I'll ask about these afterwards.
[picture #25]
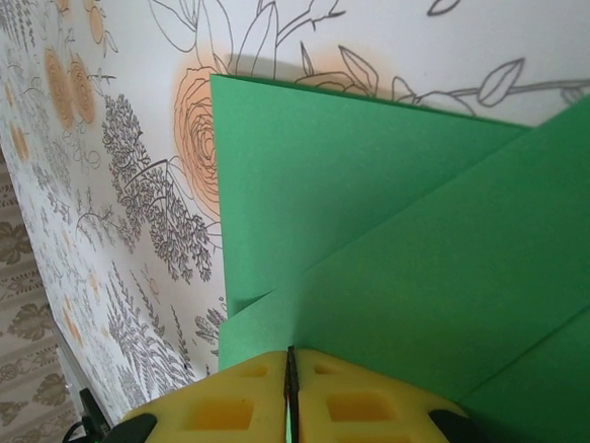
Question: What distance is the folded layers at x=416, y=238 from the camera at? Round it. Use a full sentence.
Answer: Looking through the camera, the folded layers at x=416, y=238 are about 6 cm away.

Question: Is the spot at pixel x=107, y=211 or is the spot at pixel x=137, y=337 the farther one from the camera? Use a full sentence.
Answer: In terms of distance to the camera, between the spot at pixel x=107, y=211 and the spot at pixel x=137, y=337 the larger belongs to the spot at pixel x=137, y=337.

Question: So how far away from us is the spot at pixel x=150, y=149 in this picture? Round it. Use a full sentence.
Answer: The estimated depth of the spot at pixel x=150, y=149 from the camera is 13 cm.

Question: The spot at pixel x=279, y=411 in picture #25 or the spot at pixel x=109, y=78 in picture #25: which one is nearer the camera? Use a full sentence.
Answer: Looking at the spot at pixel x=279, y=411 in picture #25 and the spot at pixel x=109, y=78 in picture #25, what sits nearer the lens is the spot at pixel x=279, y=411 in picture #25.

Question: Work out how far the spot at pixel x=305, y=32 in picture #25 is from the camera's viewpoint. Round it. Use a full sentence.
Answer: From the lens, the spot at pixel x=305, y=32 in picture #25 is about 7 cm away.

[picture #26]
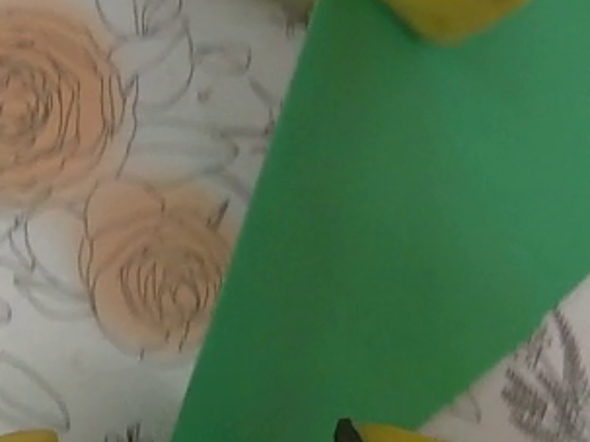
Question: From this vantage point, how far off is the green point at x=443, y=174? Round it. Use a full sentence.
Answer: Looking through the camera, the green point at x=443, y=174 is about 13 cm away.

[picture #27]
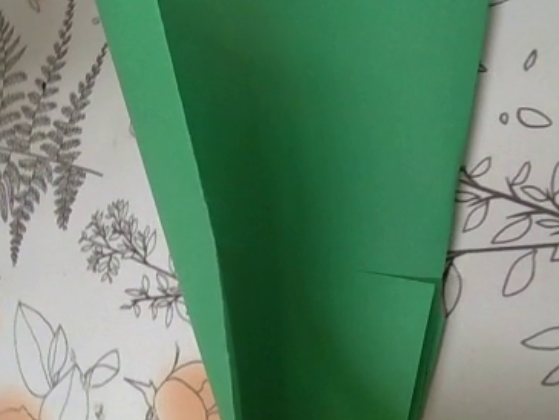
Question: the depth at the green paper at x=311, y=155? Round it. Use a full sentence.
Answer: The picture puts the green paper at x=311, y=155 at a depth of 10 cm.

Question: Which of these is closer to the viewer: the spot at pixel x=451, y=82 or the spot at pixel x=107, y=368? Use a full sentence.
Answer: In this photo, of the spot at pixel x=451, y=82 and the spot at pixel x=107, y=368, the one closer to the camera is the spot at pixel x=451, y=82.

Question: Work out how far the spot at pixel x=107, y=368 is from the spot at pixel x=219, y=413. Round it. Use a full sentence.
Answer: A string stretched from the spot at pixel x=107, y=368 to the spot at pixel x=219, y=413 would measure 4 cm.

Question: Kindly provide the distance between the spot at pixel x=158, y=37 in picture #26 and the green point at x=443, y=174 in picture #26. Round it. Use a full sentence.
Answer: Going straight from the spot at pixel x=158, y=37 in picture #26 to the green point at x=443, y=174 in picture #26 covers 6 cm.

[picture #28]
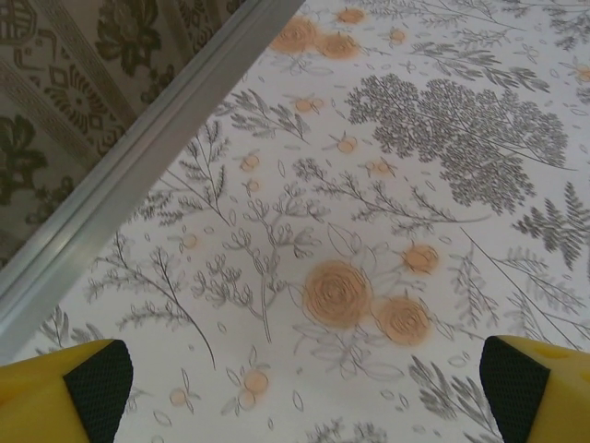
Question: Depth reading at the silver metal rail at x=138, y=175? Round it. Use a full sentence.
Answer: The range from the camera to the silver metal rail at x=138, y=175 is 26 cm.

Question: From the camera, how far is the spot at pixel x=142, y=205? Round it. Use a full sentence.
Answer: The scene depth at the spot at pixel x=142, y=205 is 24 cm.

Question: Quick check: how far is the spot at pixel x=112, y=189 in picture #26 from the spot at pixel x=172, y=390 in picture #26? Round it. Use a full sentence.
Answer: The spot at pixel x=112, y=189 in picture #26 and the spot at pixel x=172, y=390 in picture #26 are 4 cm apart.

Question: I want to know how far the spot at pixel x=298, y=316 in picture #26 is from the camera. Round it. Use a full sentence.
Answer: Looking through the camera, the spot at pixel x=298, y=316 in picture #26 is about 12 cm away.

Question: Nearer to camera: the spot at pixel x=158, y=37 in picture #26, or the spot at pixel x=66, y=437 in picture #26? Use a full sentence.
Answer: In the depth comparison of the spot at pixel x=158, y=37 in picture #26 and the spot at pixel x=66, y=437 in picture #26, the closer one is the spot at pixel x=66, y=437 in picture #26.

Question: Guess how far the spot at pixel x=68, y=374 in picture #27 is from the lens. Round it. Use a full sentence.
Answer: The spot at pixel x=68, y=374 in picture #27 has a depth from the camera of 13 cm.

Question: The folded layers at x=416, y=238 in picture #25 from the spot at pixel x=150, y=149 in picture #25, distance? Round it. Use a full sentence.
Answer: The folded layers at x=416, y=238 in picture #25 and the spot at pixel x=150, y=149 in picture #25 sit about 10 cm from each other.

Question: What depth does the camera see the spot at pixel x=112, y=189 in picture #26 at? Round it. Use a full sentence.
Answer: Seen from the camera, the spot at pixel x=112, y=189 in picture #26 lies at a depth of 13 cm.

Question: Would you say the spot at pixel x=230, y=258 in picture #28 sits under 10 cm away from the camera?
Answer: nope

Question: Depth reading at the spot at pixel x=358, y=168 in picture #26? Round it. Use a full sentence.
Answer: The distance from the camera to the spot at pixel x=358, y=168 in picture #26 is 12 cm.

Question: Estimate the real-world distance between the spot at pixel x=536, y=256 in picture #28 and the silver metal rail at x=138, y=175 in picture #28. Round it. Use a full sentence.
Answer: distance from the spot at pixel x=536, y=256 in picture #28 to the silver metal rail at x=138, y=175 in picture #28 is roughly 27 cm

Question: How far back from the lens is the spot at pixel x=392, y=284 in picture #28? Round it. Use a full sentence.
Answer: The camera is separated from the spot at pixel x=392, y=284 in picture #28 by 21 cm.

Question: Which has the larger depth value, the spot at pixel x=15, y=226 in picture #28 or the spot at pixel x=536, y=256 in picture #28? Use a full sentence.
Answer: Looking at the spot at pixel x=15, y=226 in picture #28 and the spot at pixel x=536, y=256 in picture #28, the one further back is the spot at pixel x=15, y=226 in picture #28.

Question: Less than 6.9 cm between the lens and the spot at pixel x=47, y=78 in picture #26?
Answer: nope

